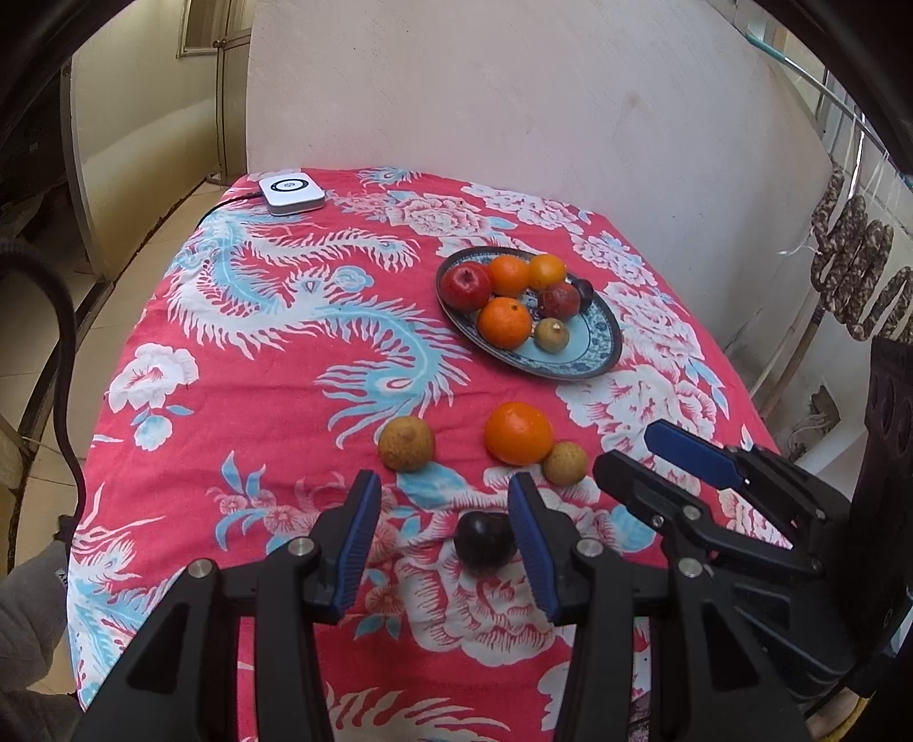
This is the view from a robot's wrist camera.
The direction the blue patterned plate at 594,365 must move sideways to be horizontally centred in the image is left.
Since the brown longan-like fruit at 407,444 won't move, the blue patterned plate at 594,365 must go to the left in the image to meet it.
The depth of the brown longan-like fruit at 407,444 relative to the blue patterned plate at 594,365, from the camera's perspective: closer.
